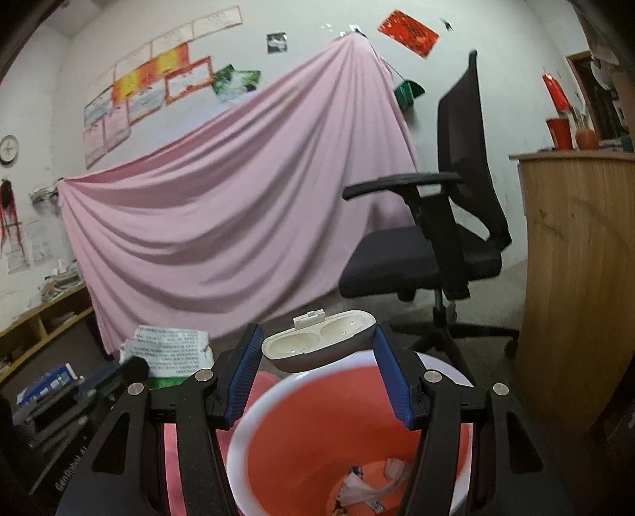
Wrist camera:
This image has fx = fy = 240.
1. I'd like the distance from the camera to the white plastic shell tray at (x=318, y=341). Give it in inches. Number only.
4.2
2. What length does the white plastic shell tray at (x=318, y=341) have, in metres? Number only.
0.054
